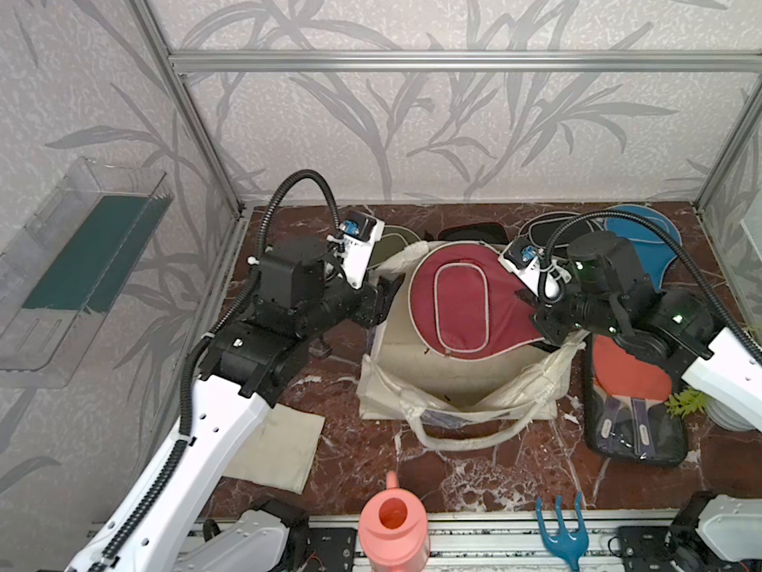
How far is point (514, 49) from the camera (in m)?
0.970
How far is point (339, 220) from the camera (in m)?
0.588
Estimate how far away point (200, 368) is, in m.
0.475
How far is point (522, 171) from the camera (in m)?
1.216
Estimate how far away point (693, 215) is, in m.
1.226
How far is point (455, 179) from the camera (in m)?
1.226
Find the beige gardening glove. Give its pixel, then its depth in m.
(289, 438), 0.866 m
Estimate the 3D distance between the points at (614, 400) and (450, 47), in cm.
73.6
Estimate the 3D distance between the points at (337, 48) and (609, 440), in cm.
88.1
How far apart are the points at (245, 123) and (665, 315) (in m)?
0.958
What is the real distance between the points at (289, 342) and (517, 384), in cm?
34.4
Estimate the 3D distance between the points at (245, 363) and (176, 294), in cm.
66.4
